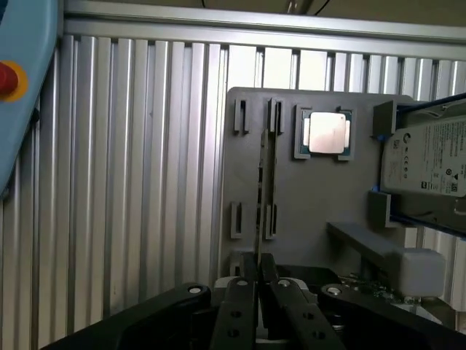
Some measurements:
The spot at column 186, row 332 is 21.9 centimeters above the work surface.
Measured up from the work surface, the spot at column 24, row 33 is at 4.7 centimeters.
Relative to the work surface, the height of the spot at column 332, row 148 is 1.6 centimeters.
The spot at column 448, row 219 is 10.0 centimeters above the work surface.
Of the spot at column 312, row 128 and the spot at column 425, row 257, the spot at column 425, row 257 is higher.
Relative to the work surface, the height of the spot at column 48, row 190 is 0.0 centimeters.
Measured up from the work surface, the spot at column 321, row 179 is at 0.0 centimeters.
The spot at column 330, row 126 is 1.7 centimeters above the work surface.
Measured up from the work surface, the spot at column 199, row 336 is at 22.0 centimeters.
